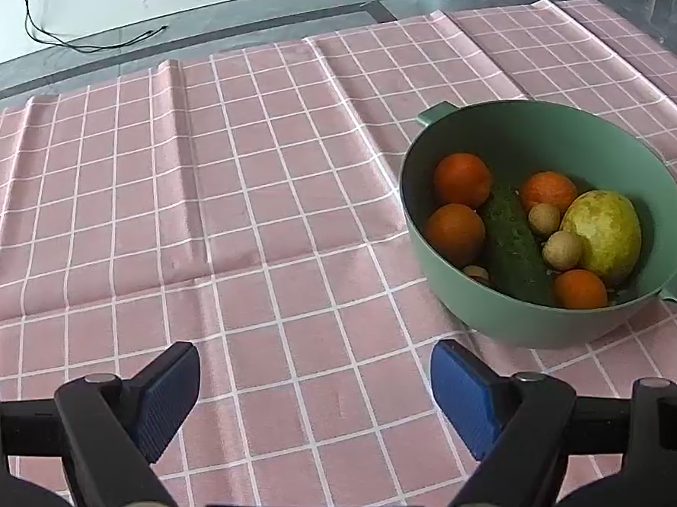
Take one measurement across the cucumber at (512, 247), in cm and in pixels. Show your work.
Actual span ≈ 4.1 cm
Opposite edges: (479, 261), (536, 238)
Apparent span = √((536 - 479)² + (261 - 238)²) = 61 px
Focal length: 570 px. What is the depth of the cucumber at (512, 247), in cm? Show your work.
Distance = focal length × actual span / apparent span = 570 × 4.1 / 61 = 38.3 cm
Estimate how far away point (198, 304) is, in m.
0.397
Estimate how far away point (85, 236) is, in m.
0.454
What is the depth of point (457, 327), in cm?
36.3
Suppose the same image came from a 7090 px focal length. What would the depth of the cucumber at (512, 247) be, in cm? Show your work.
Distance = focal length × actual span / apparent span = 7090 × 4.1 / 61 = 476.5 cm
